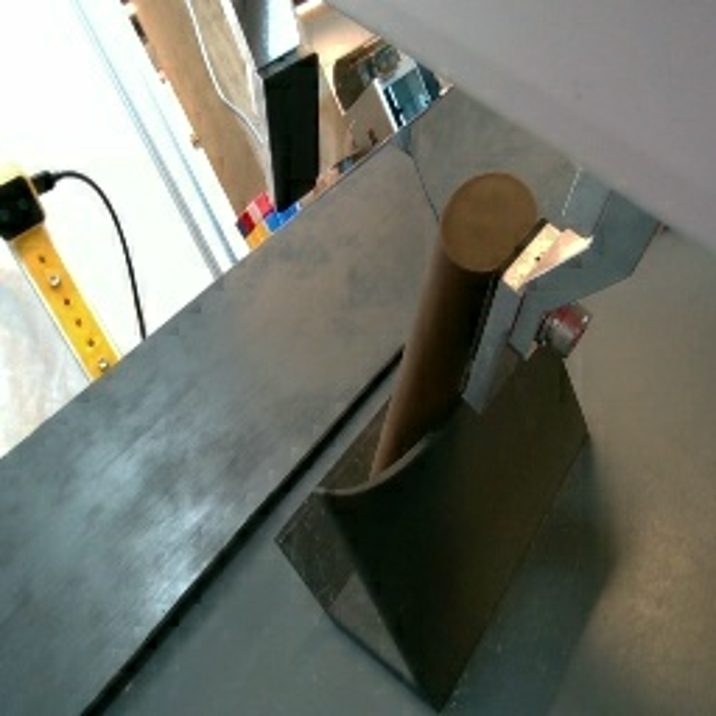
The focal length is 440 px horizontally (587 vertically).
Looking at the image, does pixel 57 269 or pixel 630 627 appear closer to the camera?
pixel 630 627

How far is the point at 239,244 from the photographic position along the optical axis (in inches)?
22.28

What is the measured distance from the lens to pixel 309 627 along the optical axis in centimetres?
22.7

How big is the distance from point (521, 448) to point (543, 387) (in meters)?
0.025

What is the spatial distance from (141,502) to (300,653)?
0.671 feet

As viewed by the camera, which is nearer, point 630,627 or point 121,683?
point 630,627

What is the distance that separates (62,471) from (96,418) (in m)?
0.043

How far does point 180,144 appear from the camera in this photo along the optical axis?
53.3 centimetres

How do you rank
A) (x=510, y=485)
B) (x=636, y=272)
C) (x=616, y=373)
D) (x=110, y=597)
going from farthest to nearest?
1. (x=110, y=597)
2. (x=636, y=272)
3. (x=616, y=373)
4. (x=510, y=485)

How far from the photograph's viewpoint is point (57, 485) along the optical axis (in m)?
0.366

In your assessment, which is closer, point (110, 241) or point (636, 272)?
point (636, 272)

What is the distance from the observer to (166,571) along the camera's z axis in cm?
33.0

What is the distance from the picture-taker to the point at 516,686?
5.60 inches

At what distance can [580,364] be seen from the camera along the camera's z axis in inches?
9.66

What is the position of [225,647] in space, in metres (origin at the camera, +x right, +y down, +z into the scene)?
(-0.075, 0.129, 0.260)

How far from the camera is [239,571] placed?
0.321 m

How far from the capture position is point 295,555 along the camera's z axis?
226 mm

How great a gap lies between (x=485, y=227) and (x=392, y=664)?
0.420 ft

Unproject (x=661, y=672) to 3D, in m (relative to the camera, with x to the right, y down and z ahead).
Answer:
(0.087, 0.065, 0.121)

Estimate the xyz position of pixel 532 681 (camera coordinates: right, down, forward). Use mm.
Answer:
(59, 78, 140)

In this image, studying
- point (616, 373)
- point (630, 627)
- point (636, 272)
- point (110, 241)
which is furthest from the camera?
point (110, 241)

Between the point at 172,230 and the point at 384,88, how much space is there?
2475 millimetres

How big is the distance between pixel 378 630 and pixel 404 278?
0.337 m
